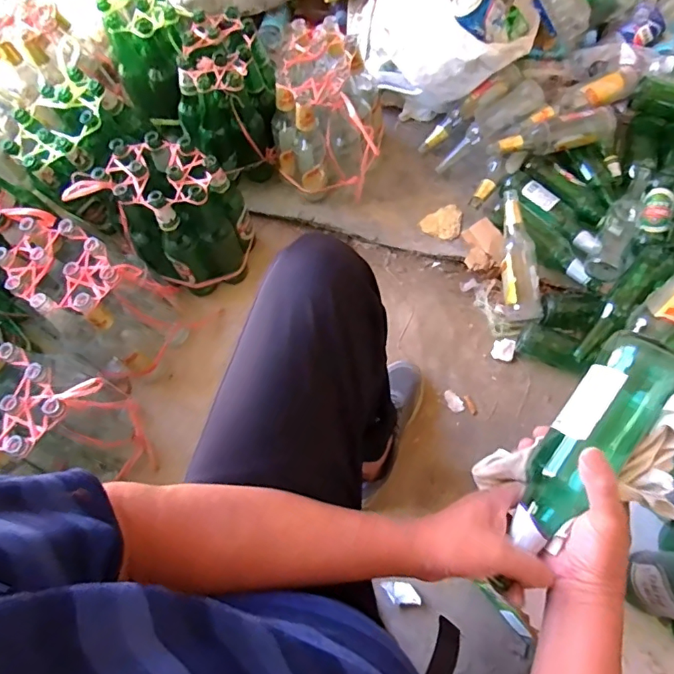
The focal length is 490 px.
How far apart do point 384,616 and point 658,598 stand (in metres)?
0.430

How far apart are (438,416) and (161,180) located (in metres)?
0.691

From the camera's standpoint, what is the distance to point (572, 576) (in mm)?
427

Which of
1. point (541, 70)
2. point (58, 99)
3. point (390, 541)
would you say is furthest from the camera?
point (541, 70)

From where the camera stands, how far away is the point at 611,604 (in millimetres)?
402

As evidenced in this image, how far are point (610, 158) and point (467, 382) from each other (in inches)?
22.64

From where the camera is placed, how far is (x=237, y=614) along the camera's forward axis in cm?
28.4

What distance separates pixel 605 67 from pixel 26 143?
1.177 metres

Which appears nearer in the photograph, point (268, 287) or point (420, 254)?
point (268, 287)

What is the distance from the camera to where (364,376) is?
0.486m

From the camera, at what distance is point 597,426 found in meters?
0.430

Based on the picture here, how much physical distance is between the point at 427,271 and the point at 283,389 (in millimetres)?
652

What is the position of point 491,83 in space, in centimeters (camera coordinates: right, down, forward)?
(33.9, -55.4, 108.0)

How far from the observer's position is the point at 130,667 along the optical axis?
0.710 feet

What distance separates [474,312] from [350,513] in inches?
25.55

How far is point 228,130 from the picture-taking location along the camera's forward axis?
3.273ft

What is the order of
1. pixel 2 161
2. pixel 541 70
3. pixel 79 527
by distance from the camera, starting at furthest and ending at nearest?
pixel 541 70, pixel 2 161, pixel 79 527

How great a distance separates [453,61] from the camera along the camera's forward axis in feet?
3.223

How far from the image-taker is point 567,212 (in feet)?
3.247

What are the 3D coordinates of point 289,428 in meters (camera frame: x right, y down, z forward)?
(-0.046, 0.088, 0.472)

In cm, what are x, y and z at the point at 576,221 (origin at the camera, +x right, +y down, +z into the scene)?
(48.0, -23.1, 98.9)

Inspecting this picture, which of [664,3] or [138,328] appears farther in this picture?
[664,3]
